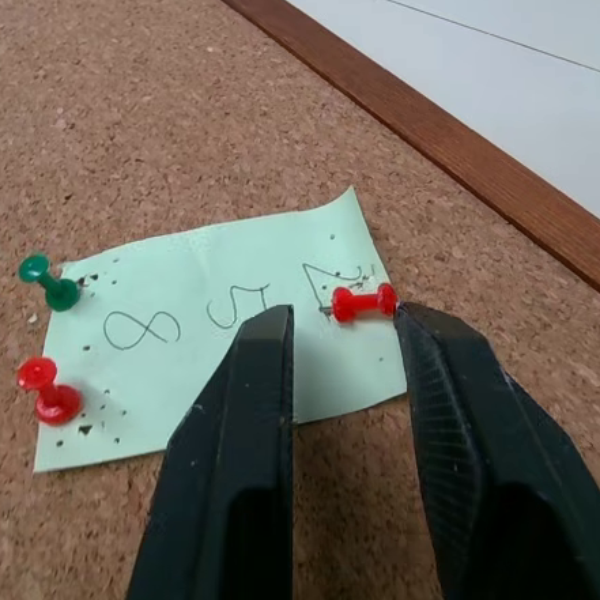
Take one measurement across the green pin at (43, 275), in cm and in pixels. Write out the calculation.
Real size ≈ 1.4 cm
Opposite edges: (25, 258), (74, 304)
Size in the image = sqrt((74 - 25)^2 + (304 - 258)^2) = 67 px
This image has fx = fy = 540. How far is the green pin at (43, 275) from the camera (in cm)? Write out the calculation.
Distance = focal length * real size / size in the image = 540 * 1.4 / 67 = 11.3 cm
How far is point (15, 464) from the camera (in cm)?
9.7
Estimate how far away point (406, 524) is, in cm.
9.1
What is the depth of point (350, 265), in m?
0.123
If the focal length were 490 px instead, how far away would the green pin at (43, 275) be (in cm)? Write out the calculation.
Distance = focal length * real size / size in the image = 490 * 1.4 / 67 = 10.2 cm
